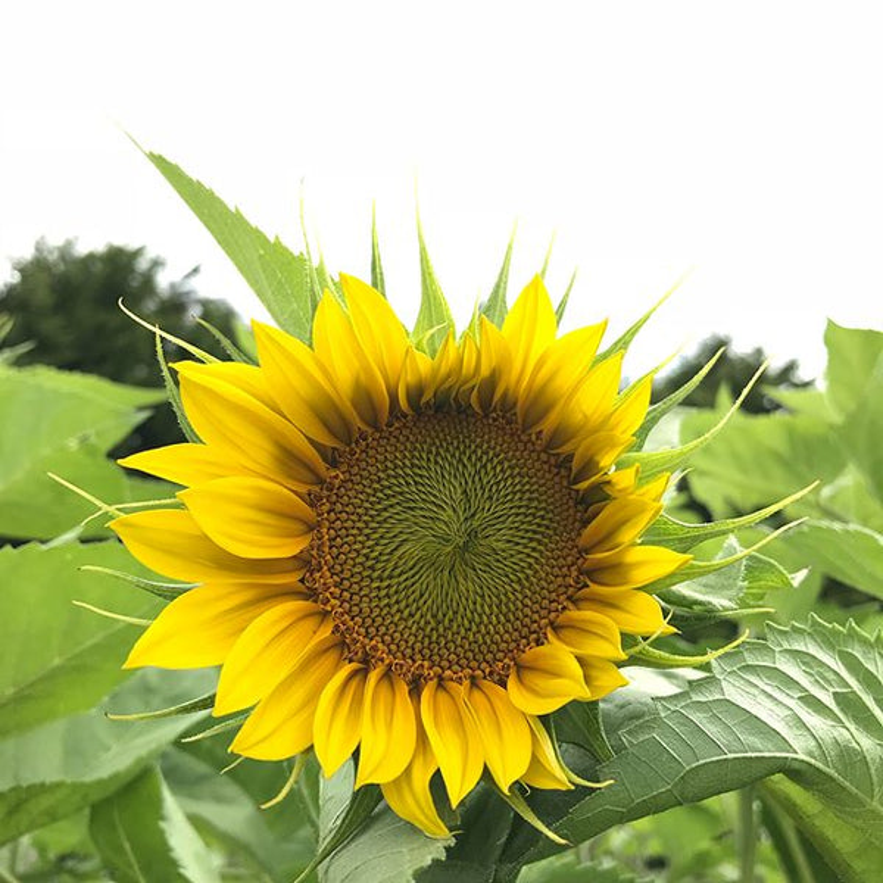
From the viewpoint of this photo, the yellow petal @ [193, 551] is 63 cm away.
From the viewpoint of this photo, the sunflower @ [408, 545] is 66 cm away.
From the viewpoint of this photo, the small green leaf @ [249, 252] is 69 cm away.
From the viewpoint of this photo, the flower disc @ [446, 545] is 66 cm away.
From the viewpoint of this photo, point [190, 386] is 62 cm away.
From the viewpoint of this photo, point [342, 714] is 62 cm away.
